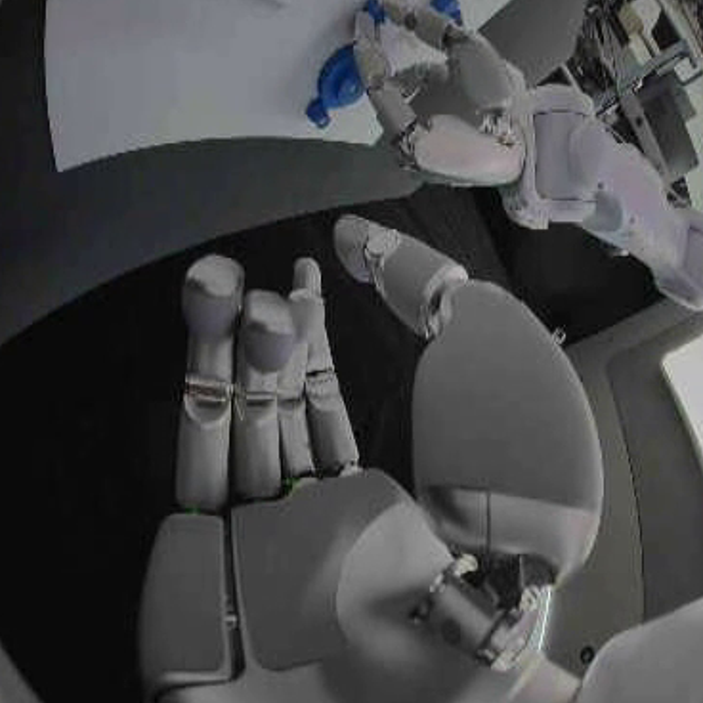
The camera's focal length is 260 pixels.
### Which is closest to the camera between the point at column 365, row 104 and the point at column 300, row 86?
It looks like the point at column 300, row 86 is nearer.

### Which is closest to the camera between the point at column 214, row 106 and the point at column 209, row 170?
It looks like the point at column 214, row 106 is nearer.

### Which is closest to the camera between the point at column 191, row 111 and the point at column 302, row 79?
It looks like the point at column 191, row 111 is nearer.

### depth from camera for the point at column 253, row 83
It's roughly 15.7 cm from the lens.

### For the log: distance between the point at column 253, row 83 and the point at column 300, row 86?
Roughly 5.2 cm.

